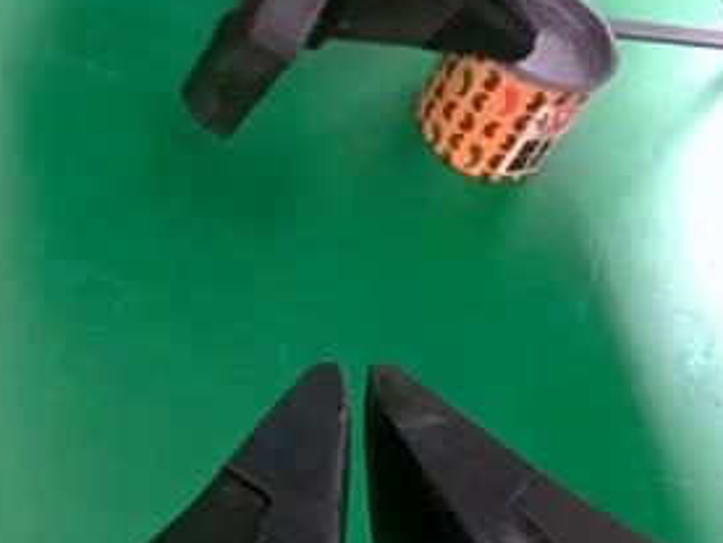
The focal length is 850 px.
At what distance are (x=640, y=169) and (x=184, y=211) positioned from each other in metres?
0.217

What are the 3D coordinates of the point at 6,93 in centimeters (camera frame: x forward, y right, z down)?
(31.0, -13.4, -6.7)

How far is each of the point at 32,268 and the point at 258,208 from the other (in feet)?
0.282

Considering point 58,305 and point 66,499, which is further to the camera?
point 58,305

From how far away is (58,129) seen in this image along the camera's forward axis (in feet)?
1.012

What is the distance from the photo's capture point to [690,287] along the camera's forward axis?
0.372 metres

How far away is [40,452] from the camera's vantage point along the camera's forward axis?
9.67 inches

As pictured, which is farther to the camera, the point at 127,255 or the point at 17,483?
the point at 127,255

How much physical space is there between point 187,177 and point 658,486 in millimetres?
205

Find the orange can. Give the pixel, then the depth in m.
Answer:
(509, 95), 0.334 m

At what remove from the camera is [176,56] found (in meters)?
0.347

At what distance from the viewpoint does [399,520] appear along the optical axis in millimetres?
85

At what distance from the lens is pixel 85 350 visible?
10.51 inches

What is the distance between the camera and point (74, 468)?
247 millimetres

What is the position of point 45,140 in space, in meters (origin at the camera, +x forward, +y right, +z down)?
(0.305, -0.117, -0.048)

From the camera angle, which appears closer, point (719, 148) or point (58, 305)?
point (58, 305)

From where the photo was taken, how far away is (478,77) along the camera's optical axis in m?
0.336

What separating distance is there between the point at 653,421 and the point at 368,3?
0.609 feet
